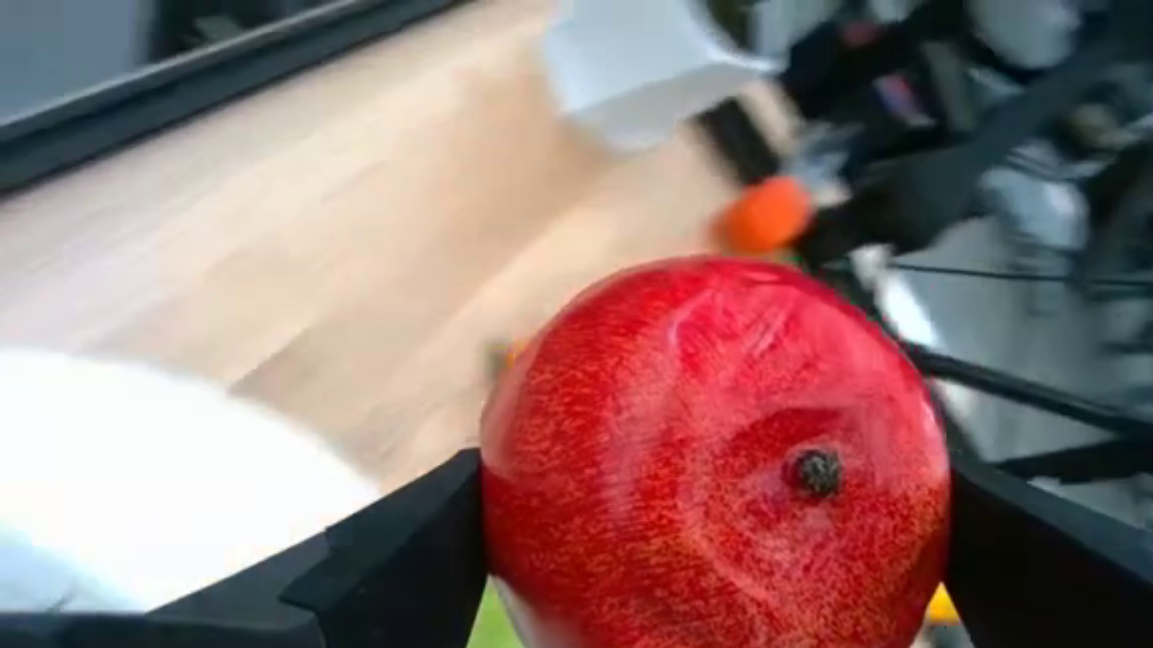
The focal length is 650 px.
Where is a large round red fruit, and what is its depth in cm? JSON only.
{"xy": [714, 474], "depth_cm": 7.8}
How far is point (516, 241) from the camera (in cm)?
44.3
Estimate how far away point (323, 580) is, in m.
0.063
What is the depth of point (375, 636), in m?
0.068
